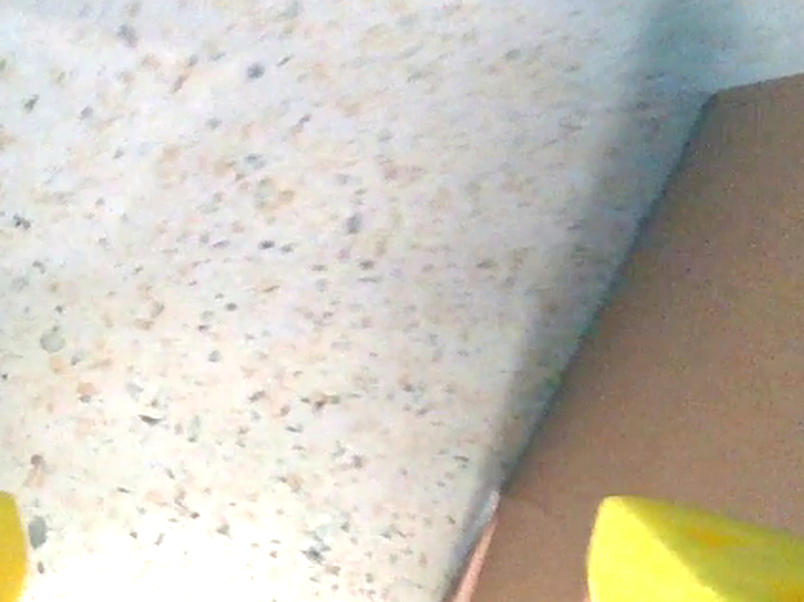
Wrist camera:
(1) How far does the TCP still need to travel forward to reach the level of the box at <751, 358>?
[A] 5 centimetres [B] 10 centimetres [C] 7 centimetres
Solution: [C] 7 centimetres
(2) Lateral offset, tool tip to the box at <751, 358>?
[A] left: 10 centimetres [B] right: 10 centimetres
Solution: [B] right: 10 centimetres
